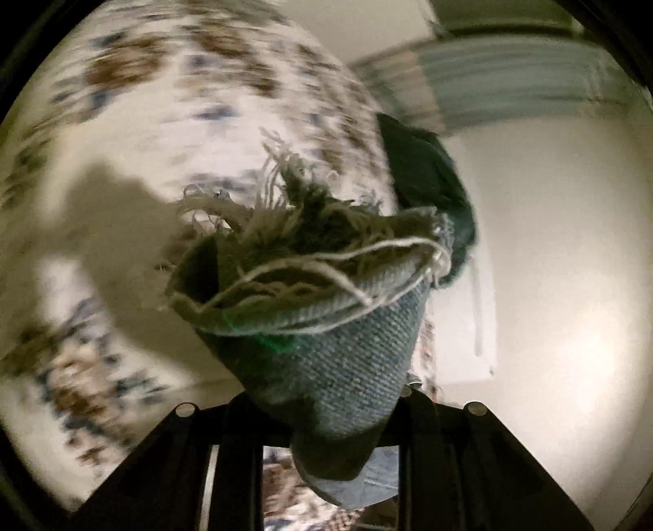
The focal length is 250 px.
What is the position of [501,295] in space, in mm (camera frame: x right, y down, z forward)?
(1217, 130, 1430)

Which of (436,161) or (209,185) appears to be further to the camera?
(436,161)

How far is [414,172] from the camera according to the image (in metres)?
1.038

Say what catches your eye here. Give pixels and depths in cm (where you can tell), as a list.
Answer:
- pants [338,351]
- dark green garment [429,179]: 104.3 cm
- white floral blanket [163,135]: 26.5 cm

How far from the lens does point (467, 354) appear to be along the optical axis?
5.031ft

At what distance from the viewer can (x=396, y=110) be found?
1390 millimetres

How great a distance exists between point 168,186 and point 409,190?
0.992 metres

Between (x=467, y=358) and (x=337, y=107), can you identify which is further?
(x=467, y=358)

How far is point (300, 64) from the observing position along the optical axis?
21.99 inches

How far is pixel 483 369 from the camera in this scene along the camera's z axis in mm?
1474

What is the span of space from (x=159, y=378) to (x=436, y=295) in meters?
1.697

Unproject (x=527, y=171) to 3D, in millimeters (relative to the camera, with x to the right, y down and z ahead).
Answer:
(1456, -762, 1261)

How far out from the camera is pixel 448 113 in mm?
1332

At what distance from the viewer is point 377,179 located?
0.932m

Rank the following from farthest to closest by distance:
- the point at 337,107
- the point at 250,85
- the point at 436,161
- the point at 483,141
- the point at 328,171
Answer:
the point at 483,141 → the point at 436,161 → the point at 337,107 → the point at 328,171 → the point at 250,85

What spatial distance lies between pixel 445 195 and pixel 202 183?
1045 mm

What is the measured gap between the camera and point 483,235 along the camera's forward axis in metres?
1.481

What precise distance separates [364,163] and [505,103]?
1.349 m
